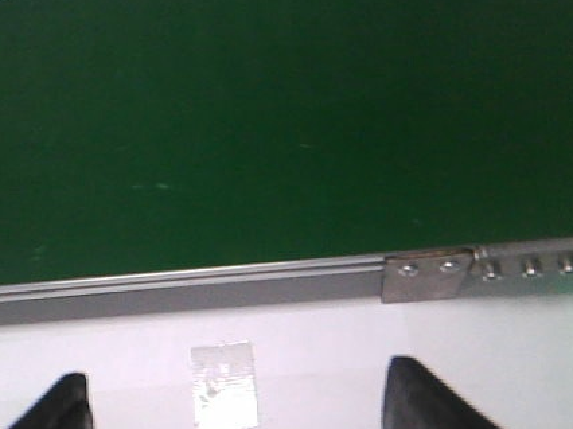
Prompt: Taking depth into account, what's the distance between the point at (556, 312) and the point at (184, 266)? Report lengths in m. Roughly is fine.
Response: Approximately 0.18 m.

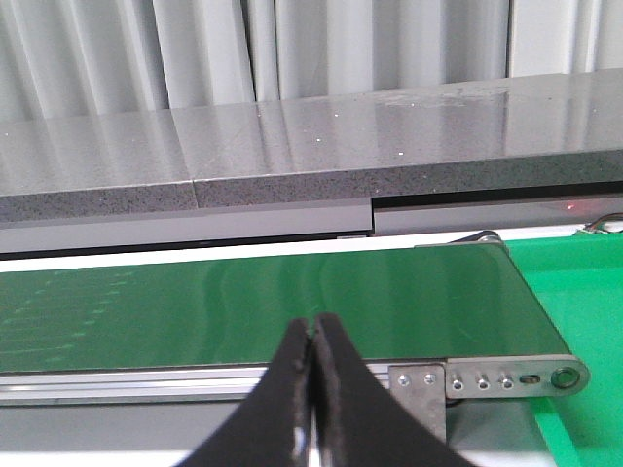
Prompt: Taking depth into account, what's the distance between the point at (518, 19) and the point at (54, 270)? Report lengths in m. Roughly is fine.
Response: Approximately 1.06 m.

